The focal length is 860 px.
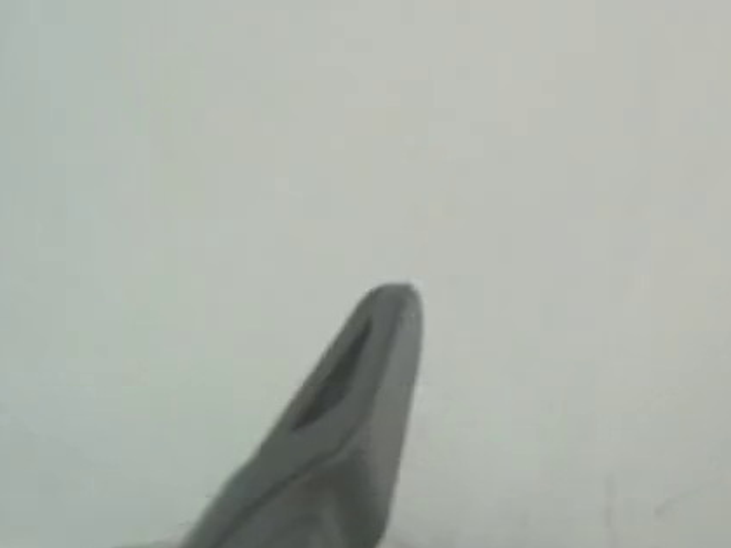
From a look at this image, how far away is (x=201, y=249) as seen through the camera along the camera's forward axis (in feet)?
1.922

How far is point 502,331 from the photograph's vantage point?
517mm

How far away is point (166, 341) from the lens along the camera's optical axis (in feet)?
2.050

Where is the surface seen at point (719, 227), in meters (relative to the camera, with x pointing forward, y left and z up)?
(0.436, -0.186, 0.023)

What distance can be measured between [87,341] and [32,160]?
0.411ft

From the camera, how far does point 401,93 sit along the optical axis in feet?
1.607

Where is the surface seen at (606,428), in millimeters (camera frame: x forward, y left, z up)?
(510, -141, -94)

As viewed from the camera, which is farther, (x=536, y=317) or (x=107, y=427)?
(x=107, y=427)

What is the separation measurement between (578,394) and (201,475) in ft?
0.916

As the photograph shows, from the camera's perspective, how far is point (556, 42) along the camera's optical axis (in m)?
0.440

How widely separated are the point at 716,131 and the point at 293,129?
0.245m

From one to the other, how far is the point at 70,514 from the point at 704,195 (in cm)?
52.4

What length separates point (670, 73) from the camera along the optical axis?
419 mm

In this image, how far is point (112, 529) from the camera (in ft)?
2.338

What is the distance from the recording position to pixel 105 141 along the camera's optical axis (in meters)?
0.585

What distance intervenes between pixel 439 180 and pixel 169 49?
0.177 m

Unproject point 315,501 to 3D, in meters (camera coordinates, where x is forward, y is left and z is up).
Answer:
(0.082, 0.004, -0.020)

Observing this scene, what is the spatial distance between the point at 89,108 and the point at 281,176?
0.423ft

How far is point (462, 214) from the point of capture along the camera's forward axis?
1.642 ft
